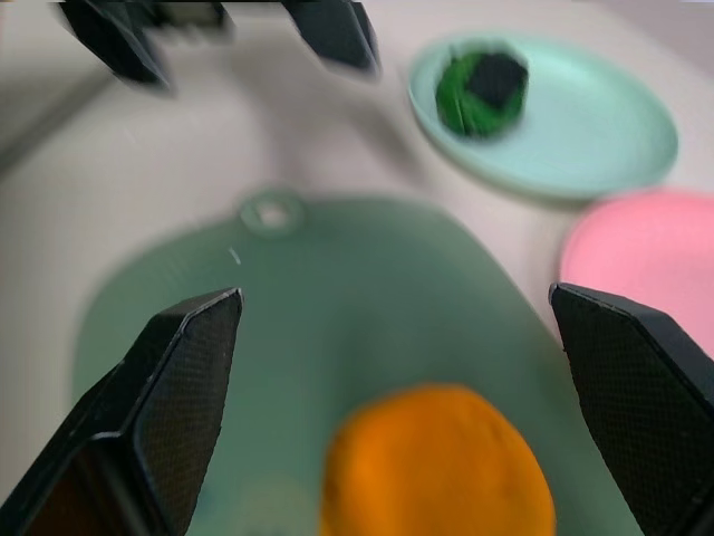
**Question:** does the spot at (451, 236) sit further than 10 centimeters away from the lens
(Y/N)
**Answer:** Y.

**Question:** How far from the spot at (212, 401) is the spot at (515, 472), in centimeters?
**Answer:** Estimated: 10 centimeters.

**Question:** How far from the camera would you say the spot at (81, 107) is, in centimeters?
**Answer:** Around 30 centimeters.

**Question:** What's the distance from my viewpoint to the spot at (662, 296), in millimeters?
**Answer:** I'd estimate 248 millimeters.

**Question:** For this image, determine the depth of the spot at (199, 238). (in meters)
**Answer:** I'd estimate 0.24 meters.

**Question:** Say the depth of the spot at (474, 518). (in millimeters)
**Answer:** I'd say 127 millimeters.

